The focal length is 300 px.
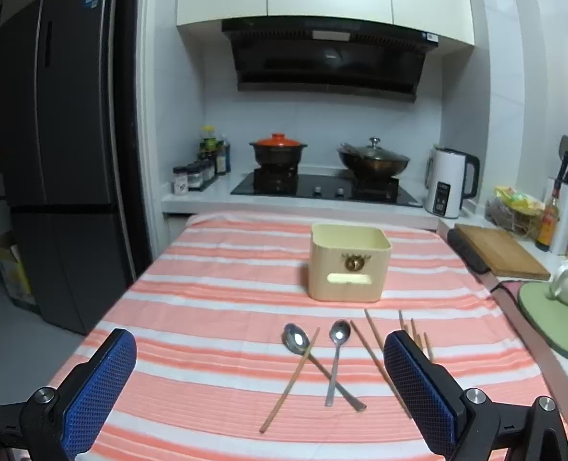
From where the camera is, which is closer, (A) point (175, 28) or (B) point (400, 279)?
(B) point (400, 279)

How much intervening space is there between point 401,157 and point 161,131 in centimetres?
96.7

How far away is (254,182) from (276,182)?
0.091 metres

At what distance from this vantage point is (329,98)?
4.551 feet

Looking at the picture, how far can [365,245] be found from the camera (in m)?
0.663

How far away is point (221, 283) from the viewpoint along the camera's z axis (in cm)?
63.9

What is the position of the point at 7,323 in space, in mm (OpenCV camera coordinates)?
(-1830, 600, 1250)

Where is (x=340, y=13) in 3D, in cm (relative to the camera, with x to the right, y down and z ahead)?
(23.6, -84.0, 90.7)

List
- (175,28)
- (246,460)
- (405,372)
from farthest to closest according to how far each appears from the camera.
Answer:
(175,28) > (246,460) > (405,372)

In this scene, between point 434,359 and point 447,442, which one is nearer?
point 447,442

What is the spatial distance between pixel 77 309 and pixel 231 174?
108.2 cm

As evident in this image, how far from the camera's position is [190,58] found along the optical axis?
1151 millimetres

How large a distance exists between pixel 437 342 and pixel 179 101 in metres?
1.236

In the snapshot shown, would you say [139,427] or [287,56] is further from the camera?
[287,56]

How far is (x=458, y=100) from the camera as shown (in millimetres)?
1130

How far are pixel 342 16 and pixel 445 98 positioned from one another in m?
0.720

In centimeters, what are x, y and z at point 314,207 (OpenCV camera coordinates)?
(10.2, -7.9, 99.3)

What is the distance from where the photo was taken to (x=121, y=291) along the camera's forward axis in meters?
1.126

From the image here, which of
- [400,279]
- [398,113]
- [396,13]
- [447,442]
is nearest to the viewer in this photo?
[447,442]

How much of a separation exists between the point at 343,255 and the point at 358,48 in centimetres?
104.6

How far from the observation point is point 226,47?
51.75 inches

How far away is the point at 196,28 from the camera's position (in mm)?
1030

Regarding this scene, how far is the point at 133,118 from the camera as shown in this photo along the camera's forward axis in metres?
0.856
